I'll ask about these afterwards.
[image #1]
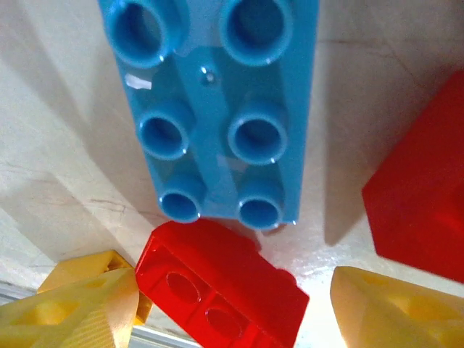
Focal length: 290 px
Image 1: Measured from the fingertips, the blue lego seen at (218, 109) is 6.5 cm away.
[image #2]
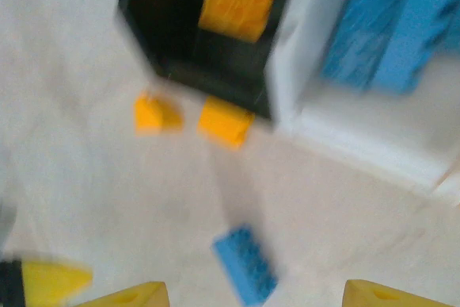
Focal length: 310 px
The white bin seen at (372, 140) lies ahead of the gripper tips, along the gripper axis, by 10.7 cm.
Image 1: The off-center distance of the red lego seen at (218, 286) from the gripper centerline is 0.4 cm to the left.
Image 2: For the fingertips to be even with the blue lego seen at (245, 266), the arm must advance 12.8 cm.
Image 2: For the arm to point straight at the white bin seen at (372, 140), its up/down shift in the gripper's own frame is 1.3 cm up.
